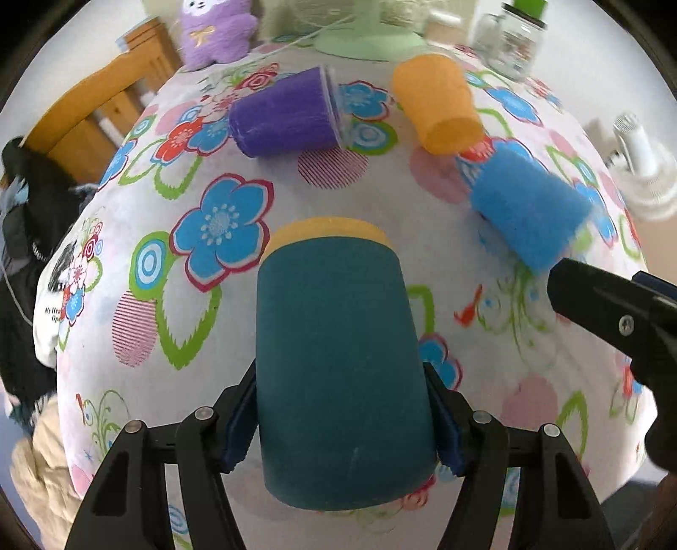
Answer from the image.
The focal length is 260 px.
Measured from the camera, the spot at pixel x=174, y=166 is 19 cm away.
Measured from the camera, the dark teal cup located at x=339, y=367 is 8 cm away.
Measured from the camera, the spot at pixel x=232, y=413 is 8 cm away.
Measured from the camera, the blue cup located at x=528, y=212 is 11 cm away.
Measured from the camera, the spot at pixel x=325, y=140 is 15 cm away.
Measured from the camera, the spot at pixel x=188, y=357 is 14 cm away.
